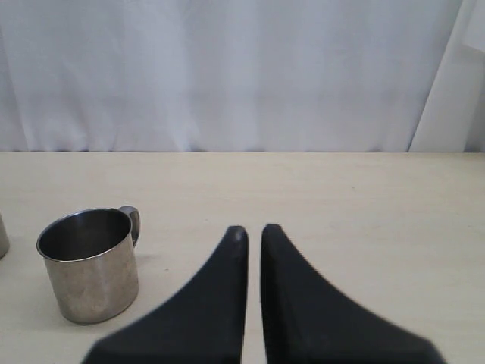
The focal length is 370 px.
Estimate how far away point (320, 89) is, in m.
0.670
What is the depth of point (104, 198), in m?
0.571
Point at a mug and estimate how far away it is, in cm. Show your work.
Pixel: (86, 246)
Opposite edges: (86, 210), (95, 322)
Span in pixels = √((95 - 86)² + (322 - 210)²) = 112 px
Physical span ≈ 11.1 cm
Distance from the camera = focal length × physical span / span in pixels = 370 × 11.1 / 112 = 36.7 cm
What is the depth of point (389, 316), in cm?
37.3
